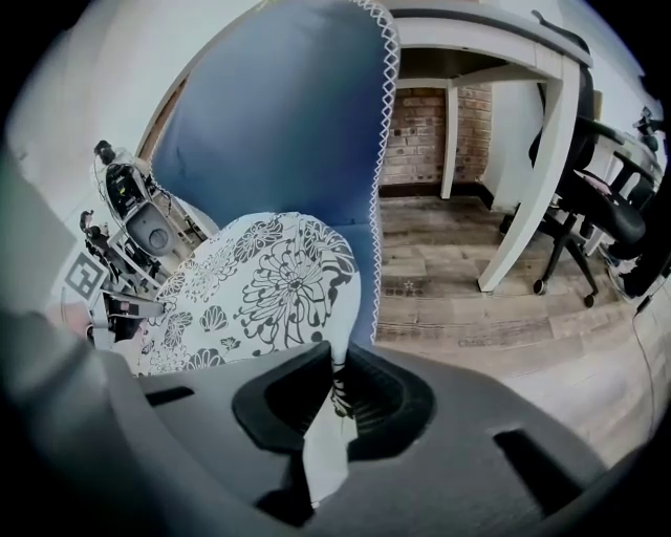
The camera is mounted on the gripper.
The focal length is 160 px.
- How far into the scene is point (464, 352), counting from the camera?
- Roughly 62.4 cm.
- What's the range from the camera to point (401, 288)?
- Roughly 92.5 cm.
- Can you tell how far point (470, 338) is from the camera?
- Roughly 66.1 cm.
- Could you check if point (449, 221) is closer to the camera than 80 cm?
- No.
- Point (481, 314) is how far from the camera?
- Roughly 71.6 cm.
- Straight-line distance, point (462, 223) to point (481, 314)?
- Roughly 72.4 cm.
